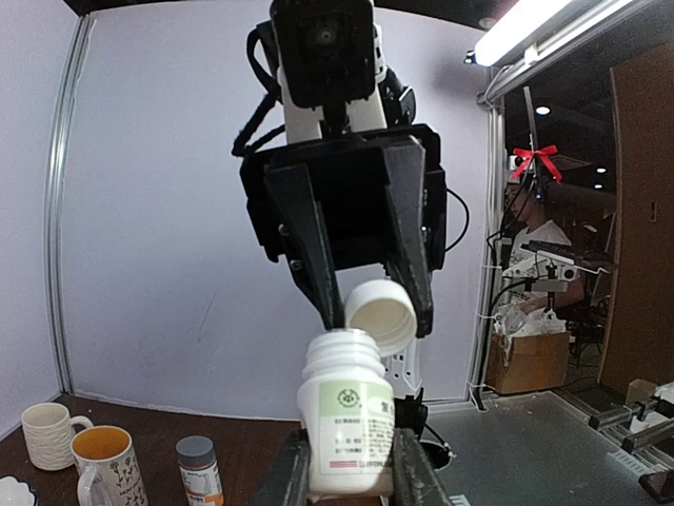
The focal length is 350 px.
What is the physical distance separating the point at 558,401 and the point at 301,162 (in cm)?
90.4

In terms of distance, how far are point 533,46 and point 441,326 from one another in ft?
1.993

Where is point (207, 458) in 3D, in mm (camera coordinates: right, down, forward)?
(-178, 249, 386)

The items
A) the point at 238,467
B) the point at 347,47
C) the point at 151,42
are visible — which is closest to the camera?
the point at 347,47

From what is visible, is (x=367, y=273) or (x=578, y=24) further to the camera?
(x=367, y=273)

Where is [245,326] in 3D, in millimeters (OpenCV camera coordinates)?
(-213, 132, 724)

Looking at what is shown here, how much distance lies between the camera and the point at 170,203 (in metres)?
0.684

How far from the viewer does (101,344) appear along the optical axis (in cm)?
68.4

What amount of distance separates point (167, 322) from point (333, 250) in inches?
26.00

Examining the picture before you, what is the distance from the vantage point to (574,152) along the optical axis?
3557mm

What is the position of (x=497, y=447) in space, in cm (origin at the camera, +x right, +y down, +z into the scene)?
(29.0, 35.1, 57.6)

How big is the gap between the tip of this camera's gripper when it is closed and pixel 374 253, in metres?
0.112

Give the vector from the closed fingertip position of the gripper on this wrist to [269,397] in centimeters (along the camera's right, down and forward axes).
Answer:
(-17.4, 24.5, 64.7)

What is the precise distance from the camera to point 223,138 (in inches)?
27.06

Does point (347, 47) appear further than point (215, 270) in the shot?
No

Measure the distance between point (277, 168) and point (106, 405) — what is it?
777mm

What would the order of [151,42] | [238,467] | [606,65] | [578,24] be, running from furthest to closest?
[606,65]
[151,42]
[238,467]
[578,24]

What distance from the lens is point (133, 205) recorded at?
2.210 feet

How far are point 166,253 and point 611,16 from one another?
2.946 feet

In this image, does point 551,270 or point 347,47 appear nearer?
point 347,47

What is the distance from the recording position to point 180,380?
715mm

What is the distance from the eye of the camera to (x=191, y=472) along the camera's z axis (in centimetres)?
37.3

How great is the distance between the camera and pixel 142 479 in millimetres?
427

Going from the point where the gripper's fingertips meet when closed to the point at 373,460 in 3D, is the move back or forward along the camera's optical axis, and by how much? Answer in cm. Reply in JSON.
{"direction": "back", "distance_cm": 1.7}

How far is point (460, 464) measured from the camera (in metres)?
0.535

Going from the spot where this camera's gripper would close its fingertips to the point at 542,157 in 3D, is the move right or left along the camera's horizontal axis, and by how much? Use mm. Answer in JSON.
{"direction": "right", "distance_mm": 345}

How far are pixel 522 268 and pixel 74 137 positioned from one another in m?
1.115
